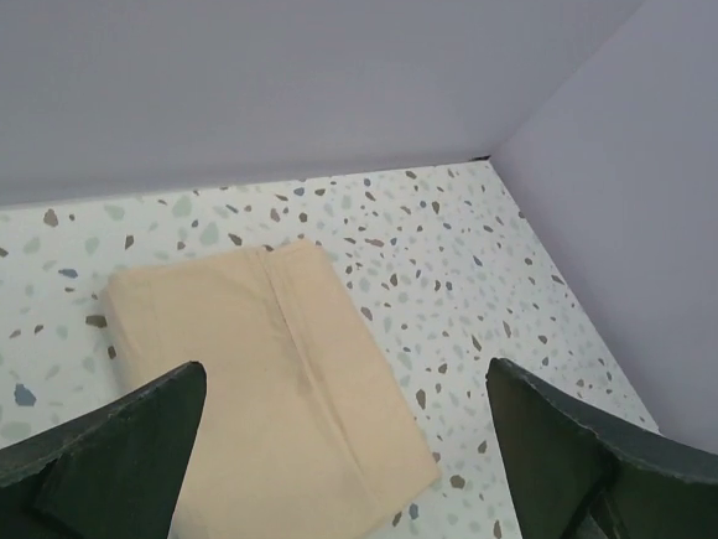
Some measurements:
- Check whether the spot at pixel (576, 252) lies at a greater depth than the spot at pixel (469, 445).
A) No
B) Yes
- B)
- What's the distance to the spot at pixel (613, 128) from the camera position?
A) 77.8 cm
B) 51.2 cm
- A)
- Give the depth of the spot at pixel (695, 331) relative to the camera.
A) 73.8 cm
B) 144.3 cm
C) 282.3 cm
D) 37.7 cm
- A)
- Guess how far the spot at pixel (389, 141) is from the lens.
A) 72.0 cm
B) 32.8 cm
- A)
